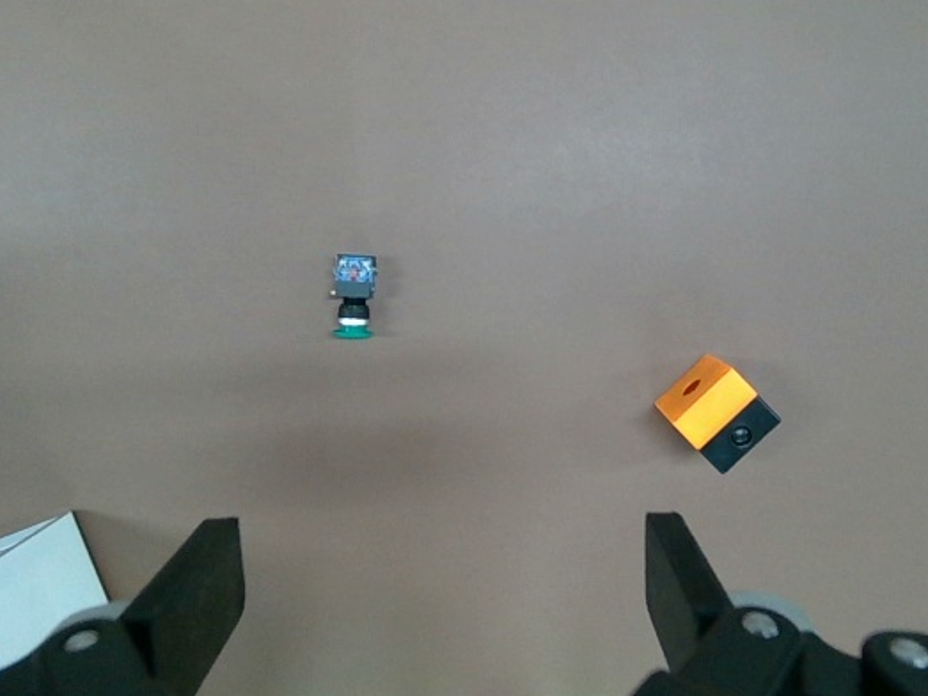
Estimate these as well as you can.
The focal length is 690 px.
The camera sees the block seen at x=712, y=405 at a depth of 59 centimetres.
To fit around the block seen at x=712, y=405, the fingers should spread 9 centimetres.
